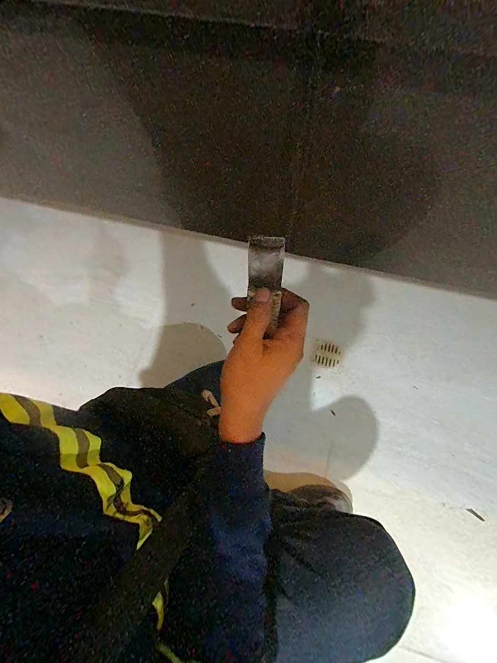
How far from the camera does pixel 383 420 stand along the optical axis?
77.7cm

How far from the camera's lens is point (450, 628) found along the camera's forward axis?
2.013 ft

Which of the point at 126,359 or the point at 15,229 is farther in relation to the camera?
the point at 15,229

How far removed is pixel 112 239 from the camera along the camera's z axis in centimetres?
96.5

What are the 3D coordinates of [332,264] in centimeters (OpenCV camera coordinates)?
(25.8, -20.8, 91.4)

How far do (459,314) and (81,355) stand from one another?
1131 mm

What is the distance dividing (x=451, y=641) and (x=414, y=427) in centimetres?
41.9

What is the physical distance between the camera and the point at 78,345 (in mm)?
892

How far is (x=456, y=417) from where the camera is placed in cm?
77.0

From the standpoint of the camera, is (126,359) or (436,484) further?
(126,359)

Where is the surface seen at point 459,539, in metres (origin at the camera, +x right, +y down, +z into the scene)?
(0.482, 0.475, 0.675)

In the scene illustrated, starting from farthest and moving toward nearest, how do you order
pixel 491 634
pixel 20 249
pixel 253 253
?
pixel 20 249, pixel 491 634, pixel 253 253

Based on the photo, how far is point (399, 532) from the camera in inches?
26.77

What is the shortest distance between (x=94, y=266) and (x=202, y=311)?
1.280 feet

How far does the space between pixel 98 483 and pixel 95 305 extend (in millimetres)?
782

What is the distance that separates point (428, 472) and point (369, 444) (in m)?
0.149

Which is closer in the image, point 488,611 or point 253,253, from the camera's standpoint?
point 253,253

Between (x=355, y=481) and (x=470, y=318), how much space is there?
0.582 metres

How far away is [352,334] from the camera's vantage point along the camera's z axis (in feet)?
2.835

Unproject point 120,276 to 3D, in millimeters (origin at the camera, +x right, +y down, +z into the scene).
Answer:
(-411, -178, 951)

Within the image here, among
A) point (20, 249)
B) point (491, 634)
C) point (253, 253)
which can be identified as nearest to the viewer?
point (253, 253)

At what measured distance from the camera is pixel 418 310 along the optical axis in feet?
2.890

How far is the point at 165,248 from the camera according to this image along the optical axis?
96.9 centimetres
